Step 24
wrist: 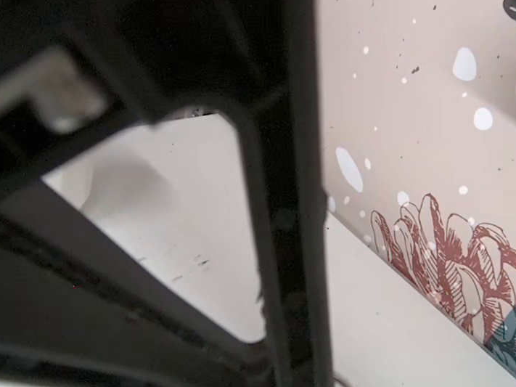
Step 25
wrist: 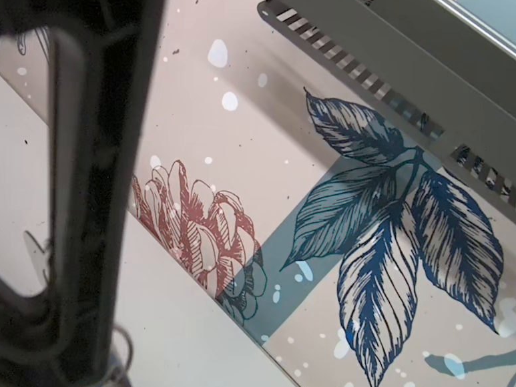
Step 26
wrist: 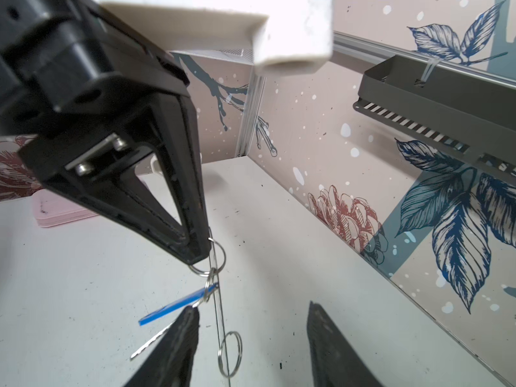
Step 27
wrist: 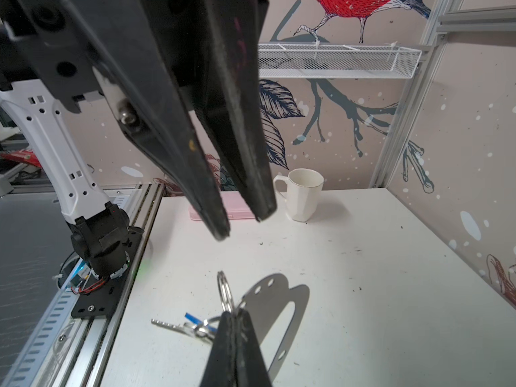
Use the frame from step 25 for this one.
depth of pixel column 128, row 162 0.056 m
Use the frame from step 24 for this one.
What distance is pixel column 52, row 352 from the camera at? 0.065 m
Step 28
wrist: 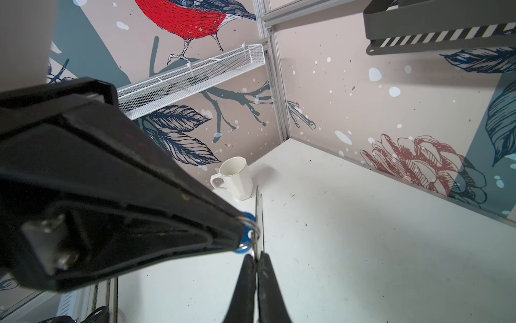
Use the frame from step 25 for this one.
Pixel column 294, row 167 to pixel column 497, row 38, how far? 0.245 m
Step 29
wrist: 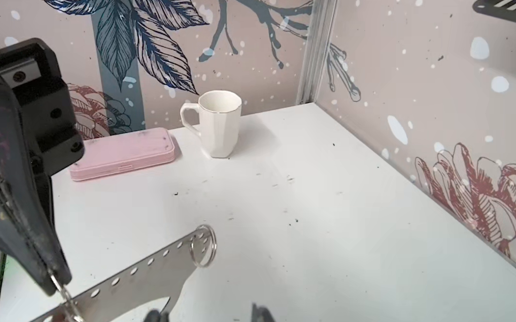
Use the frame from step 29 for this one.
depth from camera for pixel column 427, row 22 0.633 m
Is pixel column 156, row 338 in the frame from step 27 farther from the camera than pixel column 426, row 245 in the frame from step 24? no
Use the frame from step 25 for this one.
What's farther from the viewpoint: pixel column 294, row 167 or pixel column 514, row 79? pixel column 294, row 167
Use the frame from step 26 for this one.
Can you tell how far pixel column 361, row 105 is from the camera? 0.421 m
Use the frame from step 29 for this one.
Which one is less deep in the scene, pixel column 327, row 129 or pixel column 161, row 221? pixel column 161, row 221
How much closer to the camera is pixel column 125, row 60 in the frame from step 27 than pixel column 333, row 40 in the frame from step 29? 0.779 m
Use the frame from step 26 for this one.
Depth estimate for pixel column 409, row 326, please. 0.470 m
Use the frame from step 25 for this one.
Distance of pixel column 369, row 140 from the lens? 0.581 m
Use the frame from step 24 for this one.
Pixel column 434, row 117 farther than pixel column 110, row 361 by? 0.517 m
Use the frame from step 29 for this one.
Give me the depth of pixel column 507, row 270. 0.552 m
